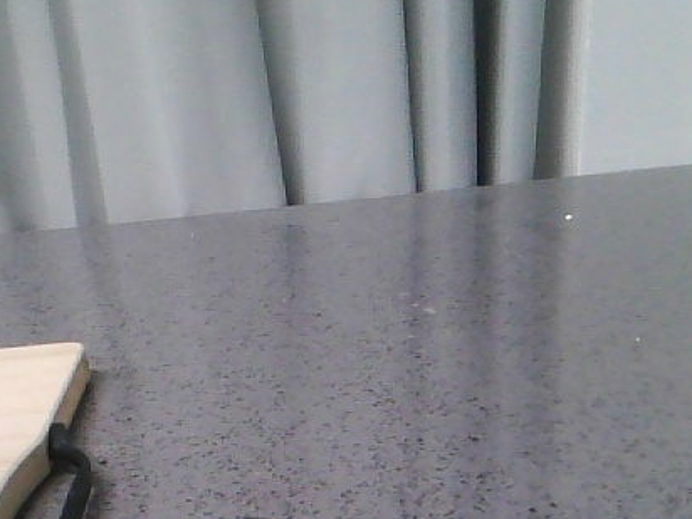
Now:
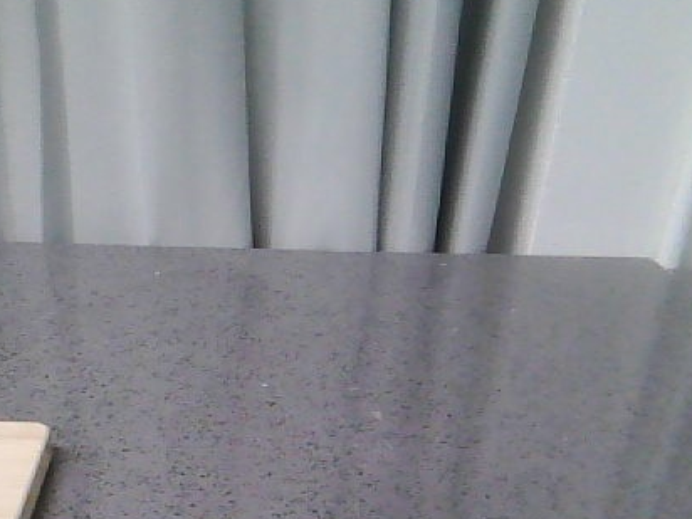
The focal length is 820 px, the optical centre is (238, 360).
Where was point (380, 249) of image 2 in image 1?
[420, 190]
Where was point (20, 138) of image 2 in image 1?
[45, 125]
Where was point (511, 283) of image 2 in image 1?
[563, 197]
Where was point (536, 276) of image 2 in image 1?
[589, 189]
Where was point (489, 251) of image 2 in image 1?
[535, 177]
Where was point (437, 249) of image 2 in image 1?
[480, 183]
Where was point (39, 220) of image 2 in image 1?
[72, 206]
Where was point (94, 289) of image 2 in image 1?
[129, 253]
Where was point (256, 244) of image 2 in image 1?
[290, 202]
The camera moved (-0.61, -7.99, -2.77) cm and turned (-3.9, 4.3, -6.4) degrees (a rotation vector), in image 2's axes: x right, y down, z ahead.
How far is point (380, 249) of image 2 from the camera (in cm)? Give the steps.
Same point in image 1: (420, 190)
Lens distortion: small
Corrected for the turn = (420, 190) rotated by (3.9, -4.3, 6.4) degrees = (380, 152)
Parallax in y = 152 − 249 = -97 px
Pixels from centre = 152 − 360 = -208 px
Depth = (focal length × move down − pixels from centre × move ahead) ÷ parallax = (820 × (-7.99) − (-208) × (-2.77)) ÷ (-97) = (-6551.8 − 576.16) ÷ (-97) = -7127.96 ÷ (-97) = 73.5 cm
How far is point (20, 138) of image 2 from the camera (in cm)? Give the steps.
Same point in image 1: (45, 125)
Lens distortion: small
Corrected for the turn = (45, 125) rotated by (3.9, -4.3, 6.4) degrees = (6, 33)
Parallax in y = 33 − 138 = -105 px
Pixels from centre = 33 − 360 = -327 px
Depth = (focal length × move down − pixels from centre × move ahead) ÷ parallax = (820 × (-7.99) − (-327) × (-2.77)) ÷ (-105) = (-6551.8 − 905.79) ÷ (-105) = -7457.59 ÷ (-105) = 71.0 cm
